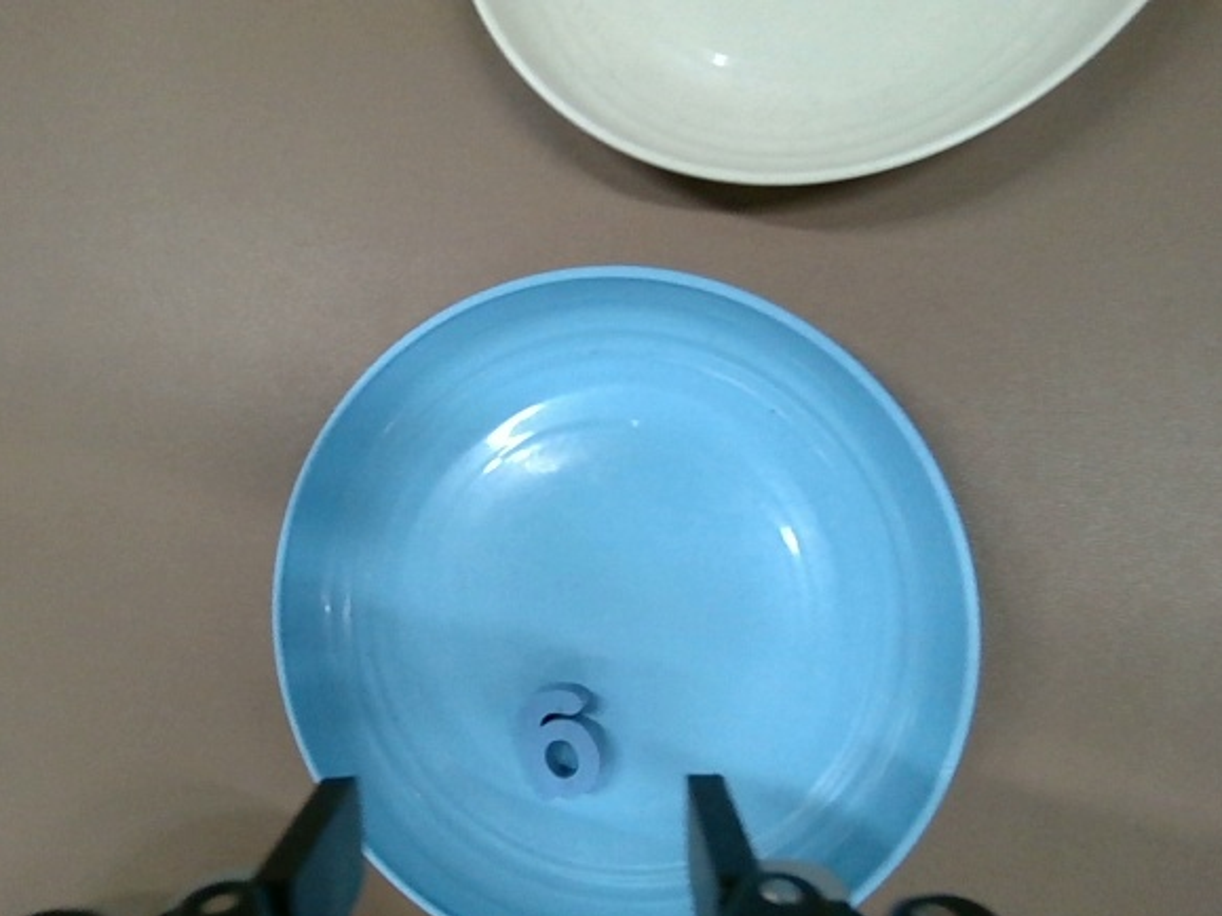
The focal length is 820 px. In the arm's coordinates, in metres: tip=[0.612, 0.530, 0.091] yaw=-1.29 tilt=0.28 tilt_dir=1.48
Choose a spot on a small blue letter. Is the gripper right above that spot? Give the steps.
Small blue letter: pixel (562, 741)
Going straight down, the gripper lands at: (619, 693)
Offset right in the picture: about -0.018 m
Offset up in the picture: about -0.016 m
Picture right, in the arm's axes = (cos(yaw), sin(yaw)) = (cos(-1.29), sin(-1.29)) = (0.277, -0.961)
Picture up, in the arm's axes = (-sin(yaw), cos(yaw)) = (0.961, 0.277)
Move = offset right * picture right + offset up * picture up = -0.018 * (0.277, -0.961) + (-0.016) * (0.961, 0.277) = (-0.020, 0.013) m
Target = tip + move = (0.612, 0.530) + (-0.020, 0.013) = (0.592, 0.543) m
Distance to move = sqrt((-0.020)^2 + 0.013^2) = 0.024 m
Lined up (within 0.02 m)? 0.024 >= 0.02, so no
